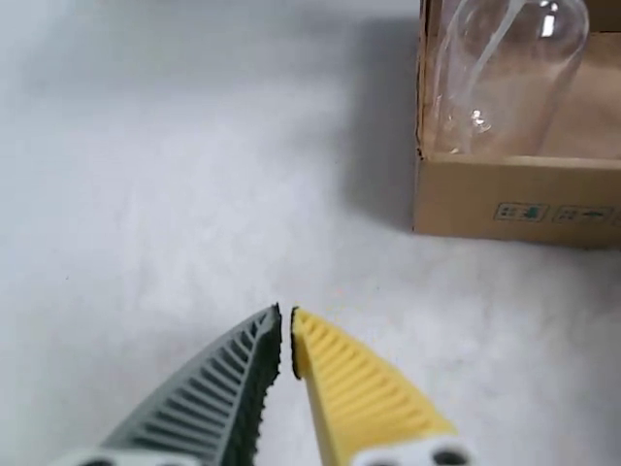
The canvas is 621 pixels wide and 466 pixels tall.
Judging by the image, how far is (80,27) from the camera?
335 millimetres

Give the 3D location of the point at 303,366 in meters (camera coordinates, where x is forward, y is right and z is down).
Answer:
(0.118, -0.002, 0.036)

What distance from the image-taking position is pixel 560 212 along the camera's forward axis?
6.83 inches

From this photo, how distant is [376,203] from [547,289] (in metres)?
0.085

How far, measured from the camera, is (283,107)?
0.264m

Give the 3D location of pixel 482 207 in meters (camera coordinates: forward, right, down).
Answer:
(0.179, 0.070, -0.011)

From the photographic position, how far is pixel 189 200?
23.6 centimetres

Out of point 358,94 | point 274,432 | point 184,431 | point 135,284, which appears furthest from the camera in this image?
point 358,94

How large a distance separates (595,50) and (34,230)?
32.9cm

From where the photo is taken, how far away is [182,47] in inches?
12.06

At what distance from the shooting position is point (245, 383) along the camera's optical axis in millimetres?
98

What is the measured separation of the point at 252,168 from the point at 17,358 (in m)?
0.144

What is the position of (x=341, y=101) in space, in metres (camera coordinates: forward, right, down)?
(0.261, 0.017, -0.079)

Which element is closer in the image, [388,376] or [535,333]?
[388,376]

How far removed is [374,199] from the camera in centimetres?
22.2

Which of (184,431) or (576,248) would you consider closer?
(184,431)

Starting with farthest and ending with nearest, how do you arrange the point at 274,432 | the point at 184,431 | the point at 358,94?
the point at 358,94, the point at 274,432, the point at 184,431

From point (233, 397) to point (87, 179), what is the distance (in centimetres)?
20.6

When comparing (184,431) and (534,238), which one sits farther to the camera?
(534,238)

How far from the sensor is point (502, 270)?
19.5 centimetres

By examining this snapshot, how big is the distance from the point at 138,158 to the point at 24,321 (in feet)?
0.341

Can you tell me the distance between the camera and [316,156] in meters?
0.241

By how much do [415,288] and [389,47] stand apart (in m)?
0.167
